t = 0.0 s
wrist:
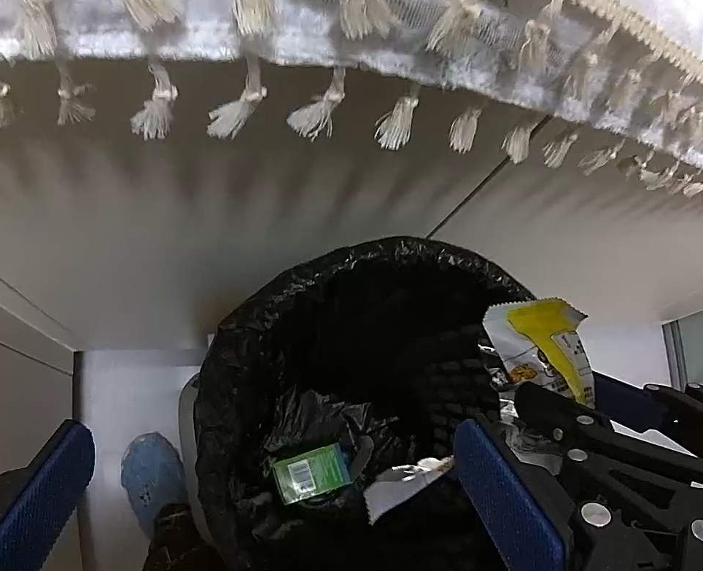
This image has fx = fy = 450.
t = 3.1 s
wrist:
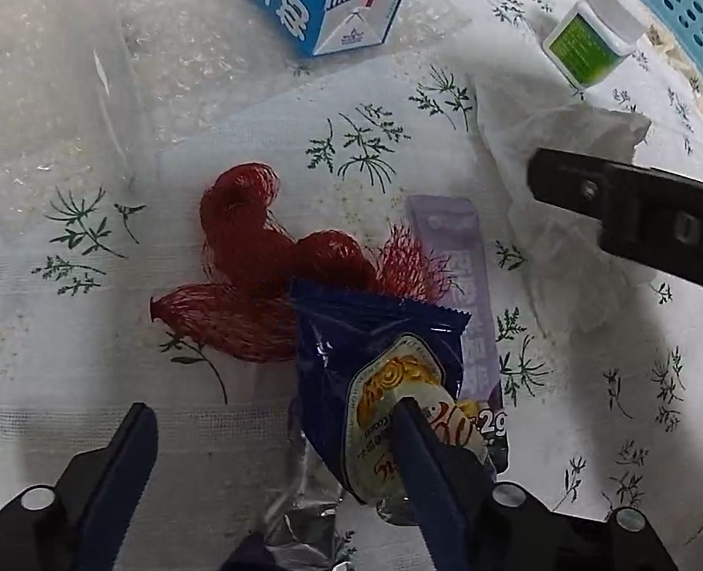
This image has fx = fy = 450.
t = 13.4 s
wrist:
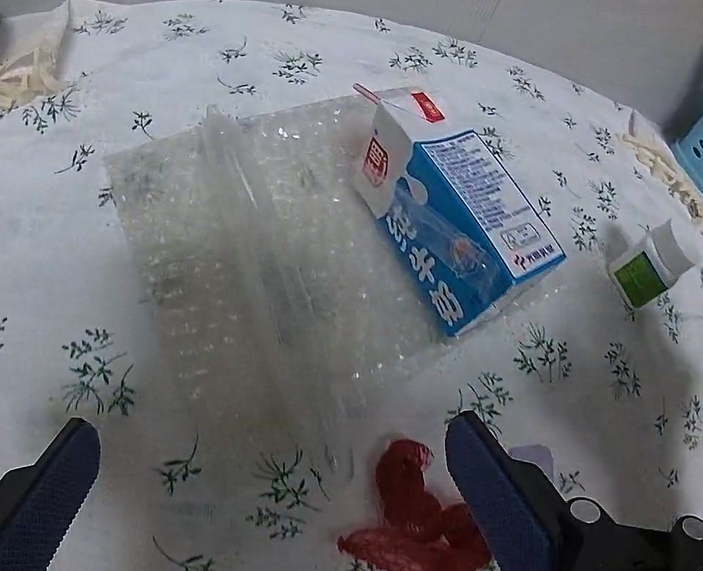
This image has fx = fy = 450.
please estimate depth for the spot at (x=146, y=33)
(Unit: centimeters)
29
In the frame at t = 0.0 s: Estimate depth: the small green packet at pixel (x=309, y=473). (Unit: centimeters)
43
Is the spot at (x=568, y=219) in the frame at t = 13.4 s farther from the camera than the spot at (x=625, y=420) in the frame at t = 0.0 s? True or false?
True
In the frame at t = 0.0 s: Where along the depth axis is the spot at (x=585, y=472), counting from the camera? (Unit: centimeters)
11
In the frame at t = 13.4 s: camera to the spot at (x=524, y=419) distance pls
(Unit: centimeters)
23
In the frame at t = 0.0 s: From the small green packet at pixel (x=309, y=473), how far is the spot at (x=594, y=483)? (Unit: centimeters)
36
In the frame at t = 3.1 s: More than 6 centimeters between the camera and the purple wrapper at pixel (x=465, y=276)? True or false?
True
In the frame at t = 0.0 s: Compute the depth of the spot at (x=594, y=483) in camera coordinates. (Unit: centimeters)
11
